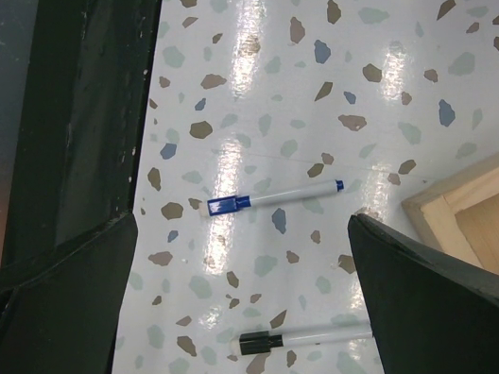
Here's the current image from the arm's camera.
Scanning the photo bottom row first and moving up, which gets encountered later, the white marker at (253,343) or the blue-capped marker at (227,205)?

the blue-capped marker

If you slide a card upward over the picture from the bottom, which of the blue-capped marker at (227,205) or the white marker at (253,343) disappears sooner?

the white marker

